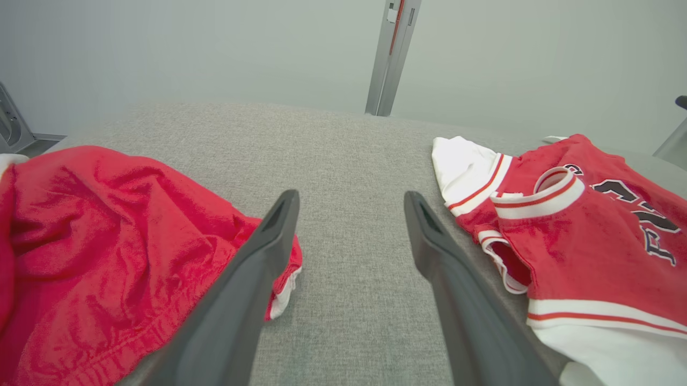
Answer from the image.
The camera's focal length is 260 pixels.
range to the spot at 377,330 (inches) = 6.4
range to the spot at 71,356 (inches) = 4.6
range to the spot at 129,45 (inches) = 23.8
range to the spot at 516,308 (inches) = 7.2
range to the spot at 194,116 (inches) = 13.4
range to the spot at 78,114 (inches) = 27.6
